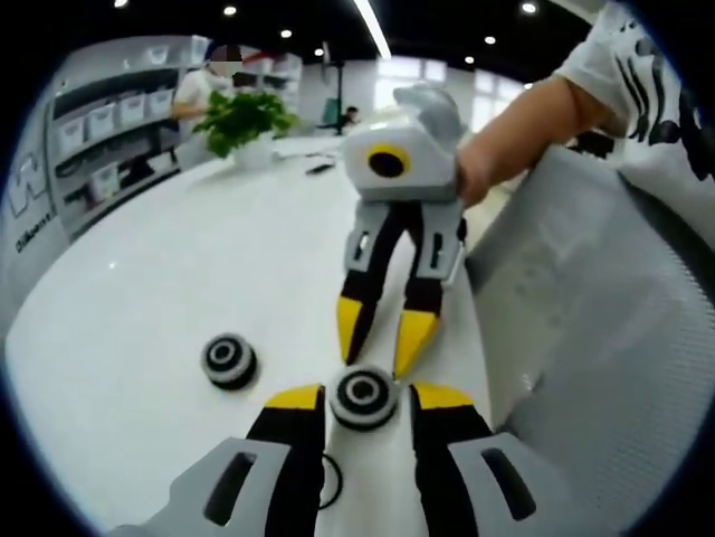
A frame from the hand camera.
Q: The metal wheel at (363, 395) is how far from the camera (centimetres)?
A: 13.0
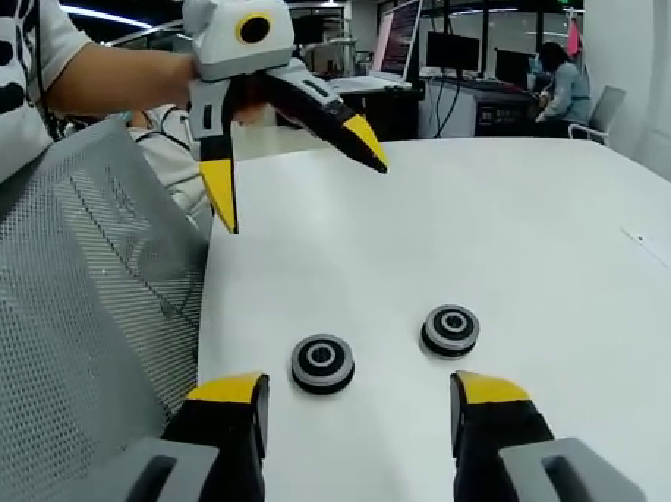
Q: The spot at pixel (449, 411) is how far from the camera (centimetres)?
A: 17.5
